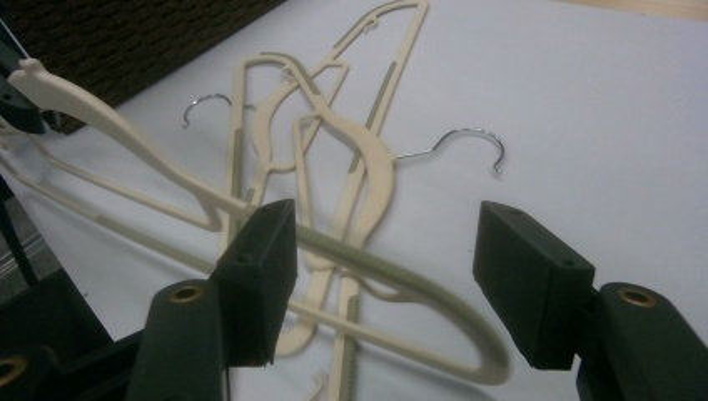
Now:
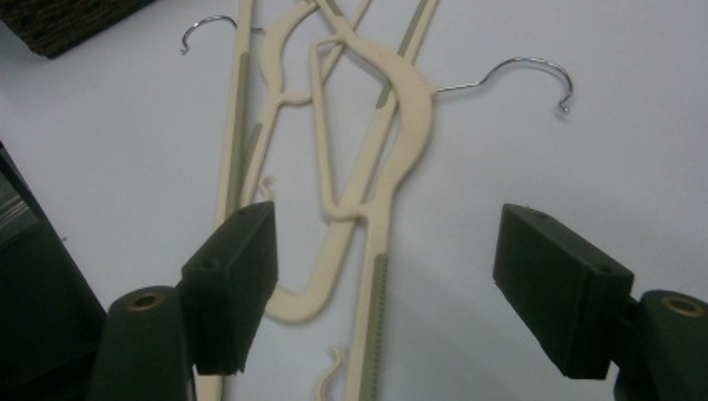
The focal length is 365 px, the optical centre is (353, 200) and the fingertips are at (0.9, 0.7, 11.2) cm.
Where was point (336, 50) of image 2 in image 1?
[315, 124]
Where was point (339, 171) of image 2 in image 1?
[319, 228]
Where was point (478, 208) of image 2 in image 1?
[432, 254]
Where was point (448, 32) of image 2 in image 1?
[406, 107]
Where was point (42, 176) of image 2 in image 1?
[62, 238]
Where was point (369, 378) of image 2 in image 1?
[345, 400]
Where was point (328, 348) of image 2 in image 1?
[312, 375]
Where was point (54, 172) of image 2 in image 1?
[73, 235]
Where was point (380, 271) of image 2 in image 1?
[352, 310]
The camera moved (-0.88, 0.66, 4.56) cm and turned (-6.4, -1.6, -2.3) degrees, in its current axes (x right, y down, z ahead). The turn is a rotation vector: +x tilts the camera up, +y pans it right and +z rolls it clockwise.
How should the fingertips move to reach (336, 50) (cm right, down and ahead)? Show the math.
In image 1: (315, 124)
Lens distortion: small
With the camera's turn undone = (315, 124) rotated by (6.4, 1.6, 2.3) degrees = (328, 79)
Parallax in y = 79 - 50 = 29 px
Pixels from centre = 79 - 200 = -121 px
Depth = (focal length × move down - pixels from centre × move ahead) / parallax = (365 × 0.66 - (-121) × 4.56) / 29 = (240.9 - (-551.76)) / 29 = 792.66 / 29 = 27.3 cm
Right of the camera = (x - centre x) × depth / focal length = (336 - 353) × 27.3 / 365 = -1.3 cm
Down from the camera = (y - centre y) × depth / focal length = (50 - 200) × 27.3 / 365 = -11.2 cm
Offset = (right, down, depth) - fingertips = (-1.3, -11.2, 27.3) - (0.9, 0.7, 11.2) = (-2.2, -11.9, 16.1) cm
Between the fingers? no
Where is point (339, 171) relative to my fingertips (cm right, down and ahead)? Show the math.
In image 1: (319, 228)
Lens distortion: small
With the camera's turn undone = (319, 228) rotated by (6.4, 1.6, 2.3) degrees = (329, 186)
Parallax in y = 186 - 171 = 15 px
Pixels from centre = 186 - 200 = -14 px
Depth = (focal length × move down - pixels from centre × move ahead) / parallax = (365 × 0.66 - (-14) × 4.56) / 15 = (240.9 - (-63.84)) / 15 = 304.74 / 15 = 20.3 cm
Right of the camera = (x - centre x) × depth / focal length = (339 - 353) × 20.3 / 365 = -0.8 cm
Down from the camera = (y - centre y) × depth / focal length = (171 - 200) × 20.3 / 365 = -1.6 cm
Offset = (right, down, depth) - fingertips = (-0.8, -1.6, 20.3) - (0.9, 0.7, 11.2) = (-1.7, -2.3, 9.1) cm
Between the fingers? no
